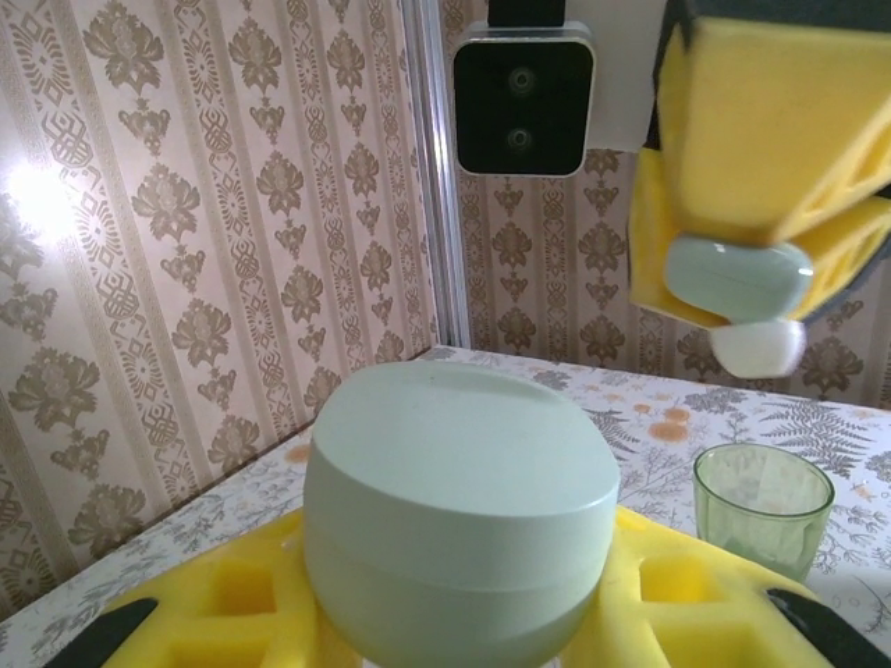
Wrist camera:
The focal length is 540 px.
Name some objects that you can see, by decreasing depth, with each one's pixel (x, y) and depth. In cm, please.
- green glass cup: [770, 507]; 39.0 cm
- black camera: [522, 100]; 16.6 cm

